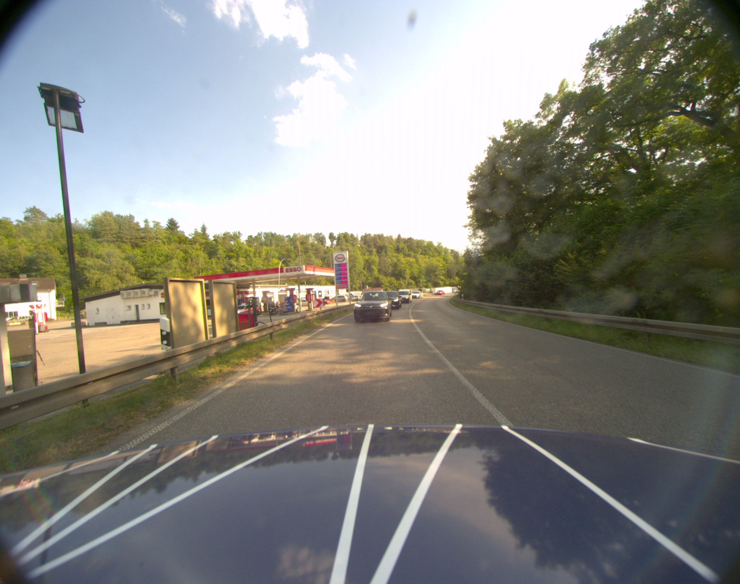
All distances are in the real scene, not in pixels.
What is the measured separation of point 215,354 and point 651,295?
1292cm

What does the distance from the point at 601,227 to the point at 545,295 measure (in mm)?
6198

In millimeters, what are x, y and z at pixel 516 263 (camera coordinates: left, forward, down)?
(-9033, 16244, -1946)

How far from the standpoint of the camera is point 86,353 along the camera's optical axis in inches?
510

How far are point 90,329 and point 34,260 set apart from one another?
214ft

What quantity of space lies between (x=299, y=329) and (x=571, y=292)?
1366 cm

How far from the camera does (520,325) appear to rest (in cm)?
1142

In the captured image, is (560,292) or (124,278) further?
(124,278)

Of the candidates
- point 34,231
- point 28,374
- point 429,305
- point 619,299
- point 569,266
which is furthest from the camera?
point 34,231

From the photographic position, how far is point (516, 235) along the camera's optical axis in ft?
79.4

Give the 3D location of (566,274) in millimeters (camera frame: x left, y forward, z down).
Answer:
(-9157, 12173, -947)

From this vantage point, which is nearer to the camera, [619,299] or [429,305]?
[619,299]

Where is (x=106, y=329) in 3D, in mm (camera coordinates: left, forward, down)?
(27624, 27076, 3611)

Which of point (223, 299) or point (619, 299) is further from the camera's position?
point (619, 299)

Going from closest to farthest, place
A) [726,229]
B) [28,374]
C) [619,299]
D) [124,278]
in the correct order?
1. [28,374]
2. [726,229]
3. [619,299]
4. [124,278]

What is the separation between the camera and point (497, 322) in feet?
43.6

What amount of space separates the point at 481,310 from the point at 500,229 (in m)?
11.4

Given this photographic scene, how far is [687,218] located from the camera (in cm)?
746

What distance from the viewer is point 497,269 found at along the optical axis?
19532 mm

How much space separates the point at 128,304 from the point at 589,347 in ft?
147

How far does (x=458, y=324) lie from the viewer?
12.4 meters

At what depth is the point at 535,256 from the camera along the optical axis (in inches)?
571

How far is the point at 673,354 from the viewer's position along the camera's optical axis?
5.61 meters
